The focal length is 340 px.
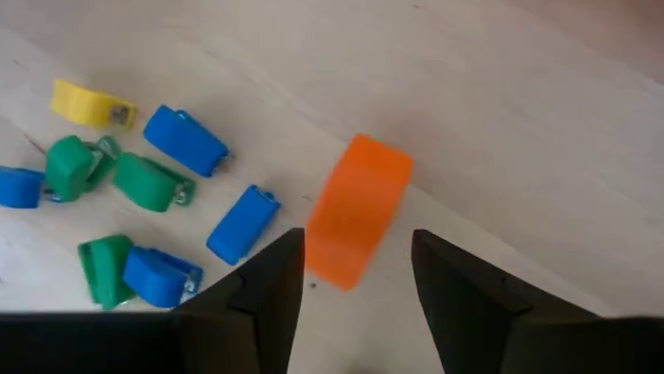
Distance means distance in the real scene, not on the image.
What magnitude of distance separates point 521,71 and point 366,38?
0.07m

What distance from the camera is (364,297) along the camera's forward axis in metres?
0.18

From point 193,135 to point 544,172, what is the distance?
16.6 centimetres

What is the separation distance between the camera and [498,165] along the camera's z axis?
0.16m

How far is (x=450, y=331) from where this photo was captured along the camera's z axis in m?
0.08

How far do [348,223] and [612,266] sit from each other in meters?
0.14

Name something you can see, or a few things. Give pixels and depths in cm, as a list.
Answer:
- orange tape roll (357, 209): 11.0 cm

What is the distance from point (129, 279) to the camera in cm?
17.6

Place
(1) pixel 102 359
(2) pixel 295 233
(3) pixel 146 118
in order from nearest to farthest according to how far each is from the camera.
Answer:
(1) pixel 102 359 → (2) pixel 295 233 → (3) pixel 146 118

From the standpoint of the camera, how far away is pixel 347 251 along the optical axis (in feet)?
0.38

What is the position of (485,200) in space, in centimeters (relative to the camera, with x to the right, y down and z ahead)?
(7.3, 0.7, 16.3)

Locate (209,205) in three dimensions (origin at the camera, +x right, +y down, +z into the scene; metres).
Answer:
(-0.066, 0.010, 0.184)

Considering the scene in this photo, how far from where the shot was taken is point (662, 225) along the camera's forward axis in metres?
0.15

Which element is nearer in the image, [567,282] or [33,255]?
[567,282]

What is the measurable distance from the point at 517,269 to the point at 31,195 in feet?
0.83

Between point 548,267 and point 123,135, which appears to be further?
point 123,135

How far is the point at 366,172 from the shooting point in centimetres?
10.8

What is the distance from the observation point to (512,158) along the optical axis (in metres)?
0.16
